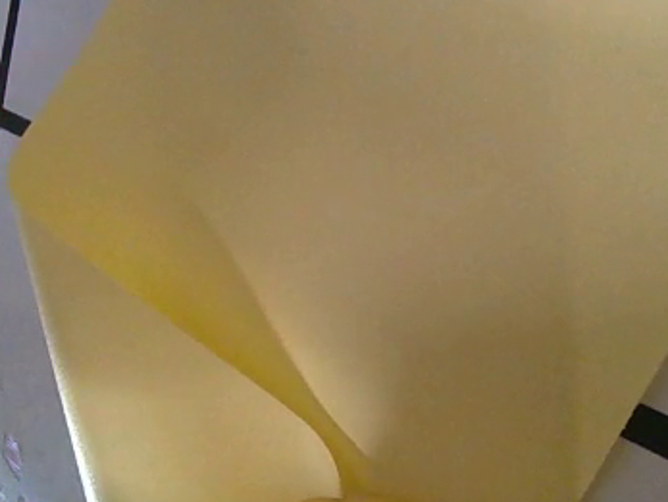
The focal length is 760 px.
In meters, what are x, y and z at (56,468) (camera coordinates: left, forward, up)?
(0.052, 0.142, -0.041)

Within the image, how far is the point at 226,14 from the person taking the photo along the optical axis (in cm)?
11.1

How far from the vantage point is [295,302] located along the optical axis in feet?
0.329

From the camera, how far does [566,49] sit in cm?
7.8

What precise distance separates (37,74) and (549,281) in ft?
0.355

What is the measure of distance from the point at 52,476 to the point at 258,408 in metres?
0.061

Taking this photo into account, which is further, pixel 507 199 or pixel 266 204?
pixel 266 204

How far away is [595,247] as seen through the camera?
3.02 inches

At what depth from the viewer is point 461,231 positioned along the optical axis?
86 mm

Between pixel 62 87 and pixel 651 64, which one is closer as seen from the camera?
pixel 651 64

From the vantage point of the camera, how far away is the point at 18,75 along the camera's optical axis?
0.488 ft

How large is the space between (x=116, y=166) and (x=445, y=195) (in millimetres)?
62

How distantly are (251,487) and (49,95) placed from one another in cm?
8.3

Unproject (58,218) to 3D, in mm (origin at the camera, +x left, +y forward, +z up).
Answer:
(49, 136, 6)

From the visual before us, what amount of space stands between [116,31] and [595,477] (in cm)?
10.1

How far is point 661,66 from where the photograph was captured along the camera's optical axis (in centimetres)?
7.3

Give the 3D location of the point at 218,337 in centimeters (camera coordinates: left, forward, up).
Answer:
(1.7, 10.9, -1.2)

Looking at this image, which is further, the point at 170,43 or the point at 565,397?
the point at 170,43

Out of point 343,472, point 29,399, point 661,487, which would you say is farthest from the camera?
point 29,399

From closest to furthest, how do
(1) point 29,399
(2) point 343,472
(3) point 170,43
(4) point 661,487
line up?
(4) point 661,487 → (2) point 343,472 → (3) point 170,43 → (1) point 29,399

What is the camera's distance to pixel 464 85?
8.6 centimetres

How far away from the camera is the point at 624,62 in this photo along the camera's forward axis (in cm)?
7.5

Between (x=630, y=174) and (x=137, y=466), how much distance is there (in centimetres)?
8.8
